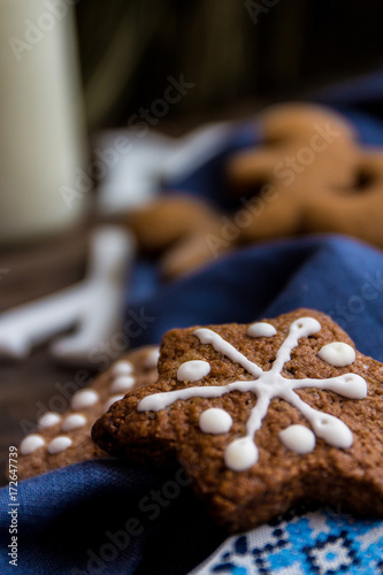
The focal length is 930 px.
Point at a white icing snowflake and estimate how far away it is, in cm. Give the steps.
Pixel: (269, 391)
Opposite edges: (147, 396), (361, 398)
Size in pixels = √((361 - 147)² + (398 - 396)²) = 214 px
Physical size ≈ 4.3 cm
Distance from the camera = focal length × physical size / size in pixels = 930 × 4.3 / 214 = 18.7 cm
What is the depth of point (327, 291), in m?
0.234
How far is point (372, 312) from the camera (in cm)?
22.8
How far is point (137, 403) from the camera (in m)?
0.189
